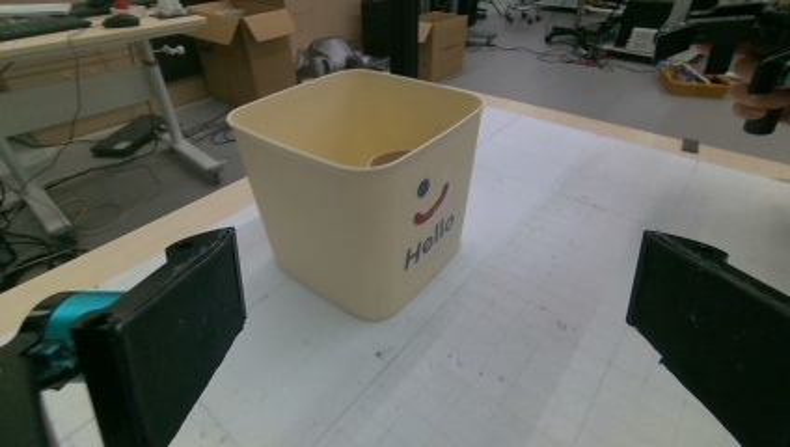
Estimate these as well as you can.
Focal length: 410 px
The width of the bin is 7.1 in.
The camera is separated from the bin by 16.7 in.
